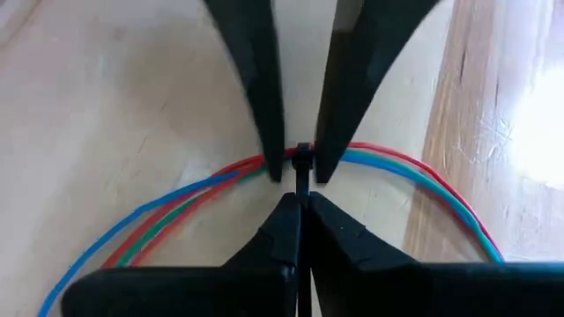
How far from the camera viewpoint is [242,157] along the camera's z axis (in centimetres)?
12.7

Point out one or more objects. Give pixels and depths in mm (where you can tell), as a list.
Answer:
- cables [176, 202]
- thin black ziptie strap [302, 180]: 104 mm

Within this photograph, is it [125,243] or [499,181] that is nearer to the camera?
[125,243]

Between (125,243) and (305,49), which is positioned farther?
(305,49)

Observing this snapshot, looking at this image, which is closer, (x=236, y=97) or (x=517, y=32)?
(x=236, y=97)

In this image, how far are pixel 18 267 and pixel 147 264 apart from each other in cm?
4.7

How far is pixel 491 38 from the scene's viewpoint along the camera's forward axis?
156mm

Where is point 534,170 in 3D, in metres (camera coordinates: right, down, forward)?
(0.129, 0.007, 0.144)

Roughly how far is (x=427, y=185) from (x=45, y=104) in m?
0.174

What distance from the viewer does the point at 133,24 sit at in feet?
0.435

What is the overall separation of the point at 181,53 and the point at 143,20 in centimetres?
2.5

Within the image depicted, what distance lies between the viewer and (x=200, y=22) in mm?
137

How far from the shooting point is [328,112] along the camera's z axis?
0.297 ft

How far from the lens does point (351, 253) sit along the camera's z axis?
2.42 inches

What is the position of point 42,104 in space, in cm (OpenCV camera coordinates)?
(-10.1, -2.2, 12.1)

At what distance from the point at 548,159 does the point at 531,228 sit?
38 millimetres

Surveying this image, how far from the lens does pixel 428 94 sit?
145 mm

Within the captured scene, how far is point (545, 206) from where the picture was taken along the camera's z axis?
14.1cm
